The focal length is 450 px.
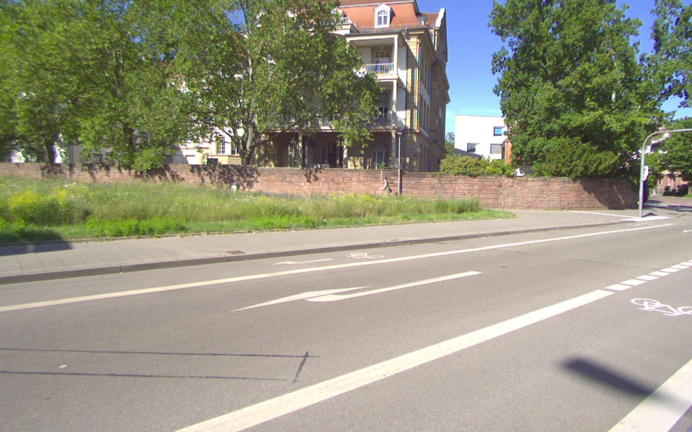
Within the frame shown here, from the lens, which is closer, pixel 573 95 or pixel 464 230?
pixel 464 230

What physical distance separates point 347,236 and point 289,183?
19.5m

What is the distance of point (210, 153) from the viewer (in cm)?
7099

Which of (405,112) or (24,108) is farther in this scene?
(405,112)

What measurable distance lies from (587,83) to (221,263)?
3131 cm

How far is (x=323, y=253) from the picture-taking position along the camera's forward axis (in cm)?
1057

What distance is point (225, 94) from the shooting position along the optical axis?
3438cm

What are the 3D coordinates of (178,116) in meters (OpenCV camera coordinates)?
(-10.82, -6.16, 28.96)

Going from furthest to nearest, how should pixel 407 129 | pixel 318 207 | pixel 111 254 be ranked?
pixel 407 129 → pixel 318 207 → pixel 111 254

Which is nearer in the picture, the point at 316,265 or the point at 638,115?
the point at 316,265

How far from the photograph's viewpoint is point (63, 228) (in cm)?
1067

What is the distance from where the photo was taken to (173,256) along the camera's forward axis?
9032 millimetres

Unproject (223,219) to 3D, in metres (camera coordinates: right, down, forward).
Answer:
(-3.87, 0.10, 14.28)

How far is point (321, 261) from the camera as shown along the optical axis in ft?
31.2

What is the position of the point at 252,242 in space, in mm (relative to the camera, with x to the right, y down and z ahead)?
(-2270, 612, 11014)

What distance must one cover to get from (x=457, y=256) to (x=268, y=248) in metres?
4.33

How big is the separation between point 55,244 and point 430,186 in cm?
2344

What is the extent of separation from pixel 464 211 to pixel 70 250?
680 inches

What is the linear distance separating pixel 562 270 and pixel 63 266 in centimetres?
896

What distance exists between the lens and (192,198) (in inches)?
638

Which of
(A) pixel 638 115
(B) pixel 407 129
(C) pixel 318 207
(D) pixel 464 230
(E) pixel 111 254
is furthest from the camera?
(B) pixel 407 129

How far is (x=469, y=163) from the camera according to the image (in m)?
29.7

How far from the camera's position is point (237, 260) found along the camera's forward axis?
30.8 feet
